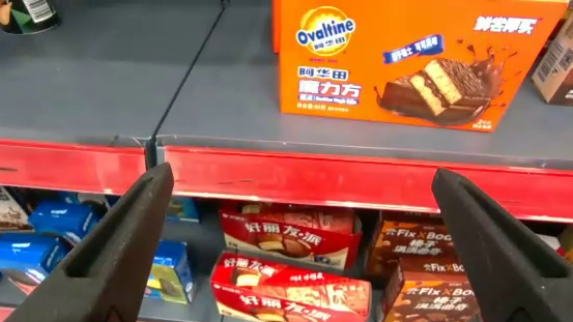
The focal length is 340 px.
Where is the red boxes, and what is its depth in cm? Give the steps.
Pixel: (293, 290)
Edge pixels: (211, 281), (366, 314)
Size in the image = √((366 - 211)² + (314 - 281)²) = 158 px
True size ≈ 22.7 cm
Distance from the camera = focal length · true size / size in the image = 340 · 22.7 / 158 = 48.8 cm
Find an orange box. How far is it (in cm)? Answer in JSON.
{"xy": [402, 62], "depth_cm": 23.4}
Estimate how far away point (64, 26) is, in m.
0.417
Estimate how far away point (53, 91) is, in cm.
31.7
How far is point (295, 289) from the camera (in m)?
0.488
